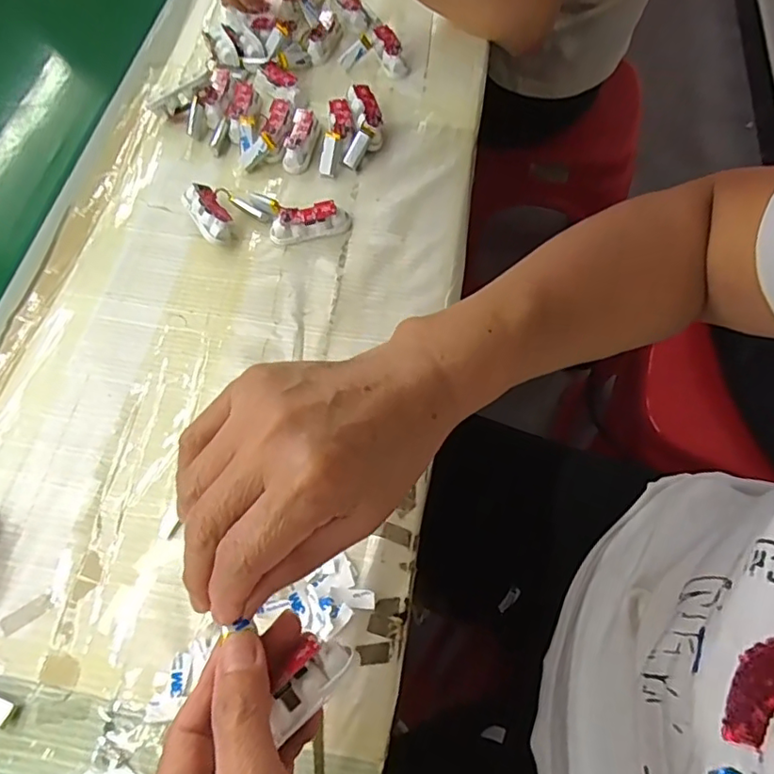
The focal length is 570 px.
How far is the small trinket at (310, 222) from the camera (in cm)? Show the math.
Opposite edges: (270, 229), (351, 216)
Real span: about 6.4 cm
Span in pixels = sqrt((351 - 270)^2 + (229 - 216)^2) = 82 px
Distance = focal length * real span / span in pixels = 570 * 6.4 / 82 = 44.5 cm
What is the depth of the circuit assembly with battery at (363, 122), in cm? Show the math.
Opposite edges: (361, 83), (356, 170)
Real span: about 7.4 cm
Span in pixels = sqrt((361 - 356)^2 + (170 - 83)^2) = 87 px
Distance = focal length * real span / span in pixels = 570 * 7.4 / 87 = 48.5 cm
